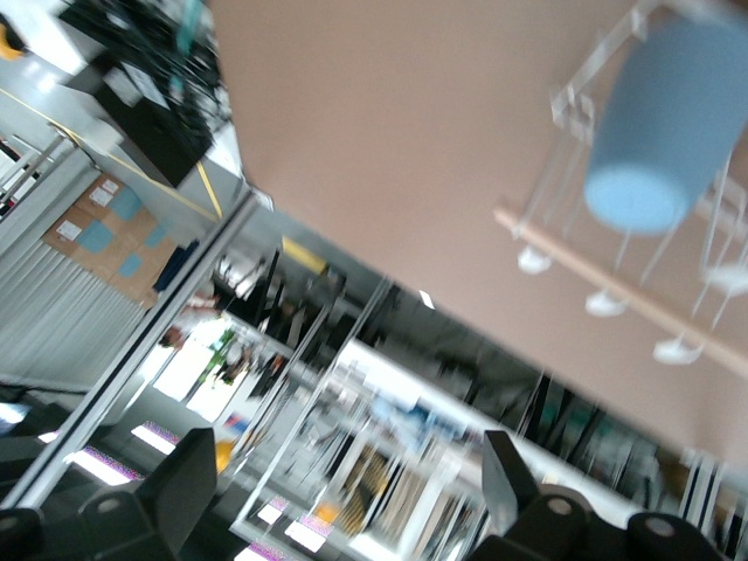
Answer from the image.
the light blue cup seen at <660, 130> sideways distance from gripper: Right by 6.0 inches.
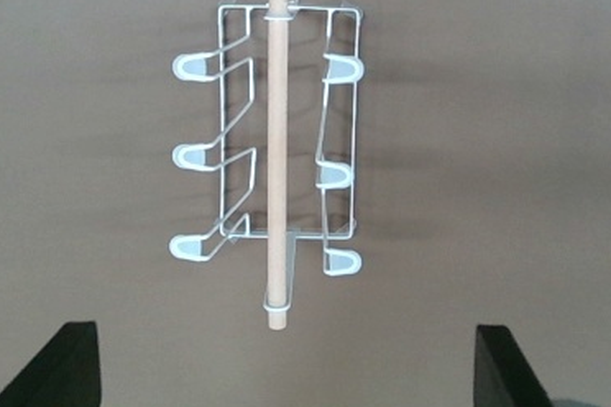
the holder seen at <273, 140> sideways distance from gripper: Left by 1.1 inches.
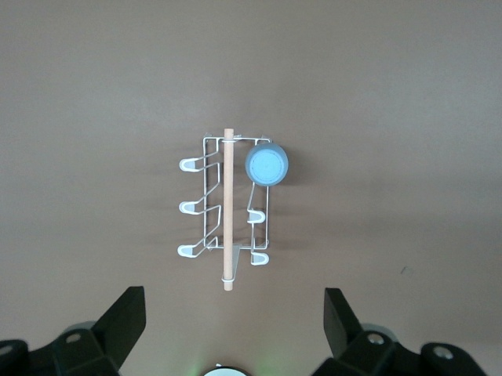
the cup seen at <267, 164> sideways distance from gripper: Right by 1.2 inches.
